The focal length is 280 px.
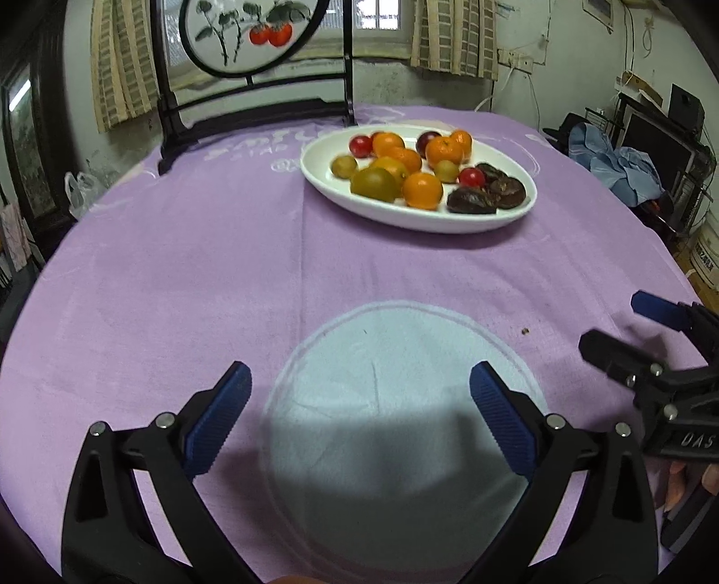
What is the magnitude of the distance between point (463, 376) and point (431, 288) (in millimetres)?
66

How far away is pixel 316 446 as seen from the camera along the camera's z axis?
0.379 feet

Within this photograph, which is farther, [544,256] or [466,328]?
[544,256]

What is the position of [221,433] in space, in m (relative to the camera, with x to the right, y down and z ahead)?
(-0.048, 0.051, 0.077)

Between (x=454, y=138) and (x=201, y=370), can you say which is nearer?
(x=201, y=370)

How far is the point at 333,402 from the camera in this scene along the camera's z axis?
0.132 metres

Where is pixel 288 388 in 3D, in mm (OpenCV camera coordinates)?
(-38, 55, 137)

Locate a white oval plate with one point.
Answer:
[324, 178]

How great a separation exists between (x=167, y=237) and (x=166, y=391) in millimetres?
167

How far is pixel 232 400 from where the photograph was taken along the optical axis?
9.0cm

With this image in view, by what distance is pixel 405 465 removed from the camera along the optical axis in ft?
0.357

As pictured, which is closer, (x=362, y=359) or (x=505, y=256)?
(x=362, y=359)

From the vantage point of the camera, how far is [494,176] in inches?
10.10

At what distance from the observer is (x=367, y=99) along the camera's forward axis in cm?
91.5

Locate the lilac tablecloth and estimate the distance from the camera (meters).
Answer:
(180, 270), 0.195 meters

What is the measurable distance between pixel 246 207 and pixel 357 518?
0.875 feet

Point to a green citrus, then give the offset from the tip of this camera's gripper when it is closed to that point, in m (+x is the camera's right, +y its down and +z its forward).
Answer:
(373,184), offset (0.011, -0.113, 0.075)

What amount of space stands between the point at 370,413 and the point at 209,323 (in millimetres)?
117

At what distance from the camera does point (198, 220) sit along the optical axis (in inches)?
9.46

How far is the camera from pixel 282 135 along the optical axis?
401mm
